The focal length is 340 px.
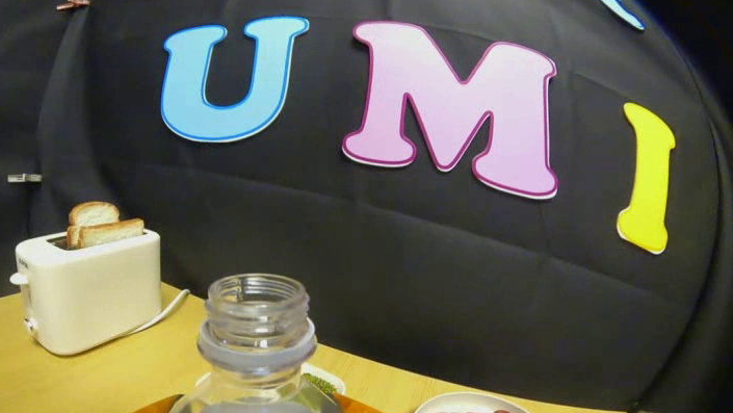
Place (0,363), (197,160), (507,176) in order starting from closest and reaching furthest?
(0,363) → (507,176) → (197,160)

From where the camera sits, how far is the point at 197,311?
52.8 cm

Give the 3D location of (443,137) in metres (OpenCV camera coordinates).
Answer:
(0.125, -0.124, 0.521)

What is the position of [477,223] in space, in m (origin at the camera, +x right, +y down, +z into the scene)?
(0.175, 0.023, 0.514)

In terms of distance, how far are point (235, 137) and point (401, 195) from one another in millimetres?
316

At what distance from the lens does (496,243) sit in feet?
1.671

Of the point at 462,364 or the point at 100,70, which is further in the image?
the point at 100,70

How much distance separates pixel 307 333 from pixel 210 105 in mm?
628

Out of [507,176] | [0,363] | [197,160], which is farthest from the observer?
[197,160]

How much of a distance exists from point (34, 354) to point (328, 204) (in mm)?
531

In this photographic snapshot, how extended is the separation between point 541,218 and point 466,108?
0.222 metres

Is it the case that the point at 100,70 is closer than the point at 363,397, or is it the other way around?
the point at 363,397

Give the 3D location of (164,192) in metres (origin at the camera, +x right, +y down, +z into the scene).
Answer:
(-0.409, -0.045, 0.616)

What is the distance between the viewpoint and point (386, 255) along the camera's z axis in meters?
0.537

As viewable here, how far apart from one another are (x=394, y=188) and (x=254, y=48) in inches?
15.78

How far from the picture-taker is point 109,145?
0.651 meters

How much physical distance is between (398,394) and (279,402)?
36.8 cm

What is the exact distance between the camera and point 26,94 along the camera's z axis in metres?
0.588

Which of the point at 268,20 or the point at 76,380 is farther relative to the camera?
the point at 268,20

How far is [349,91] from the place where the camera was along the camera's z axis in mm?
544

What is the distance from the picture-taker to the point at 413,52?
525 mm

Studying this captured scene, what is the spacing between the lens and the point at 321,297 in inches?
21.88

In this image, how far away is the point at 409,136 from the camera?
530 millimetres
